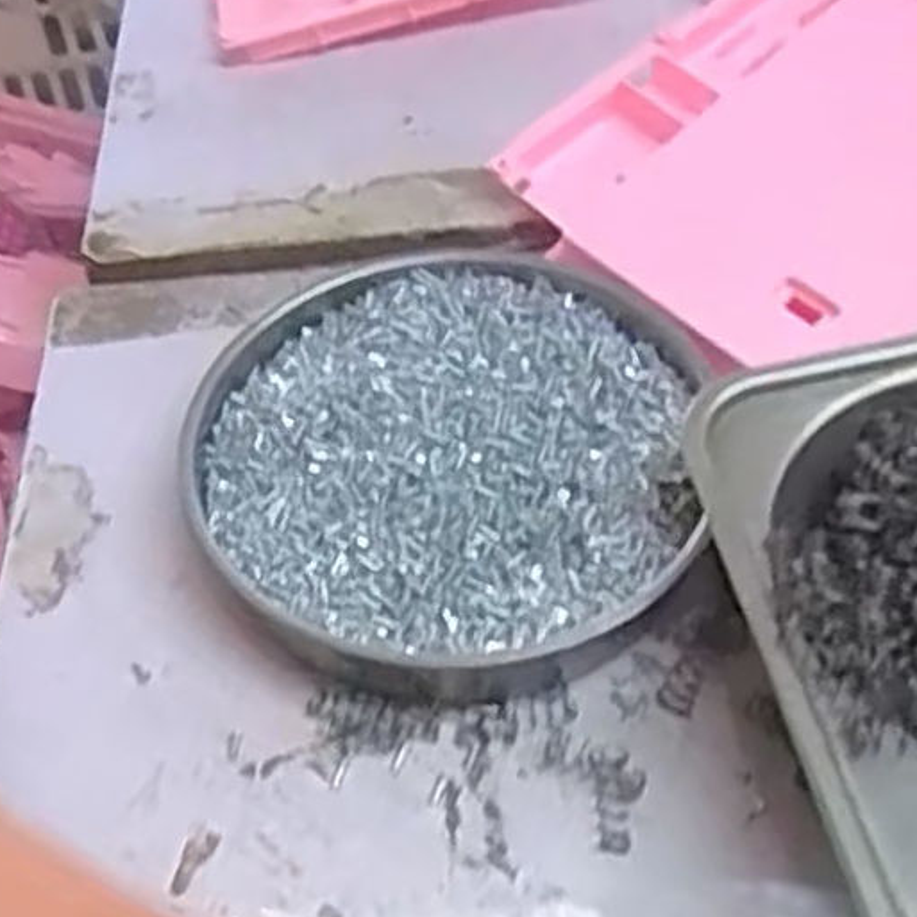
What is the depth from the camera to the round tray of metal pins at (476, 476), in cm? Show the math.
Edges: (184, 513), (704, 516)
Real size across the line of sight ≈ 13.7 cm
Size in the image = √((704 - 184)² + (516 - 513)²) = 520 px
Focal length ≈ 1330 px
Depth = focal length × real size / size in the image = 1330 × 13.7 / 520 = 35.0 cm
